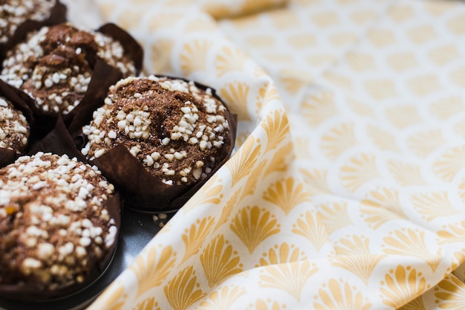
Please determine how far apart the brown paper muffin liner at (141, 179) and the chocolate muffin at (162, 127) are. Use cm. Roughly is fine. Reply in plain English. The brown paper muffin liner at (141, 179) and the chocolate muffin at (162, 127) are 3 centimeters apart.
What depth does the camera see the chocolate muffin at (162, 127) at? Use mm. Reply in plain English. Along the camera's viewing axis, the chocolate muffin at (162, 127) is 390 millimeters out.
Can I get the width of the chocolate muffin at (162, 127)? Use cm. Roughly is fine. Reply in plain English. The real-world width of the chocolate muffin at (162, 127) is close to 7 centimeters.
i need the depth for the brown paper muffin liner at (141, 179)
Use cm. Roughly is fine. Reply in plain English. The estimated depth of the brown paper muffin liner at (141, 179) from the camera is 38 centimeters.
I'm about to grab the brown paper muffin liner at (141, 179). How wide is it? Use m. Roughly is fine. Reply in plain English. The real width of the brown paper muffin liner at (141, 179) is roughly 0.07 meters.
